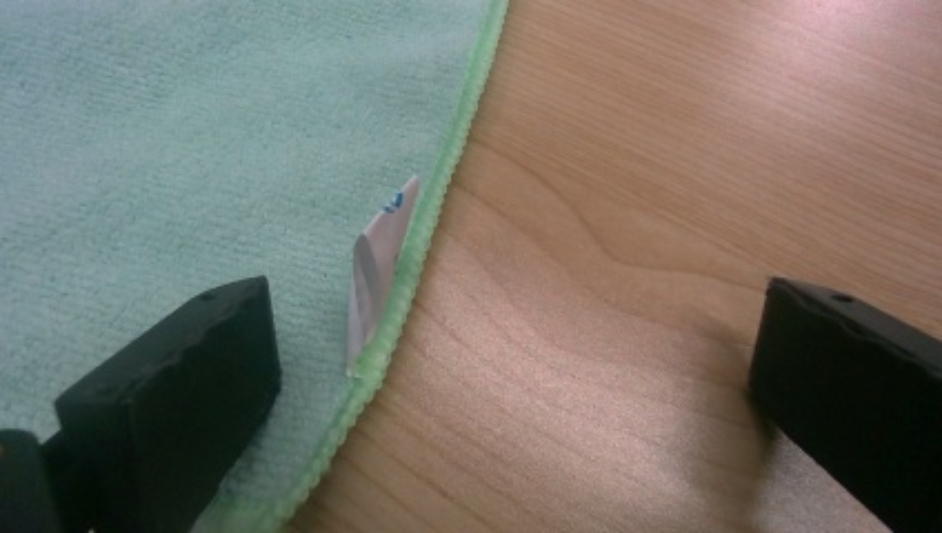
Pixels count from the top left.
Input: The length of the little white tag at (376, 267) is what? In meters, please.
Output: approximately 0.032m
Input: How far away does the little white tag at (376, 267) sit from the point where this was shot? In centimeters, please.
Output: approximately 9.0cm
